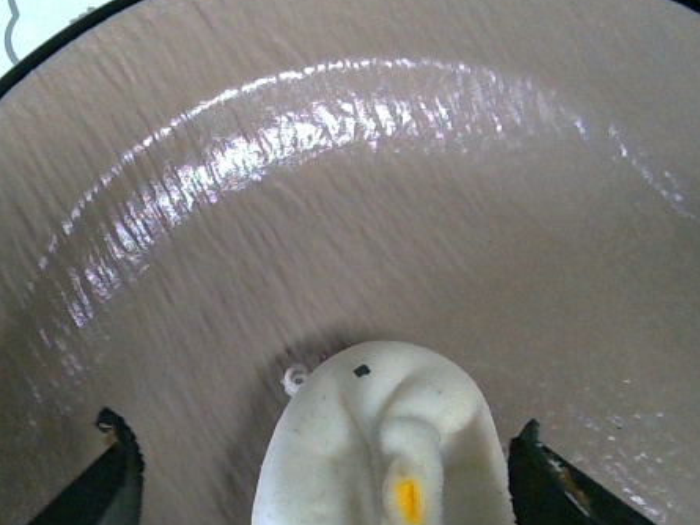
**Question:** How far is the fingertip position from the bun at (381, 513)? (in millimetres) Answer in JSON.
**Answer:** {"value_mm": 14}

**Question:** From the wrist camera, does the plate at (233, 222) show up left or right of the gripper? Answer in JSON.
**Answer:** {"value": "left"}

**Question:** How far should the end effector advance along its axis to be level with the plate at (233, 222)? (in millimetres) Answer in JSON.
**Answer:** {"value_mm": 60}

